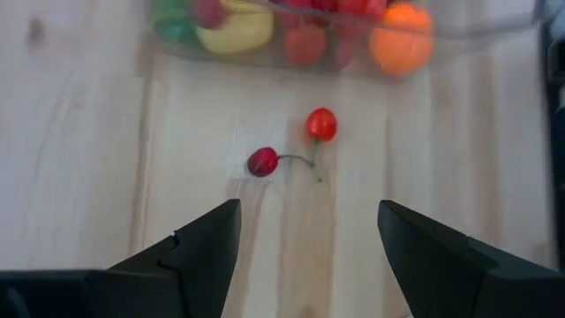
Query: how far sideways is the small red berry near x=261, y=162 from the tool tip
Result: 2.6 cm to the left
